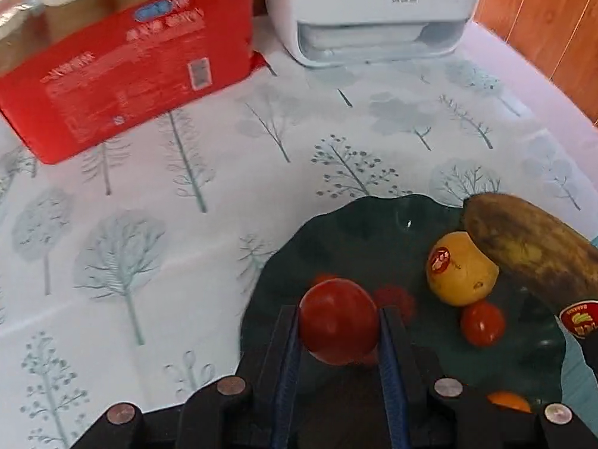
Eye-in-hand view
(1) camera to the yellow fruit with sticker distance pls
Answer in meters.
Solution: about 0.238 m
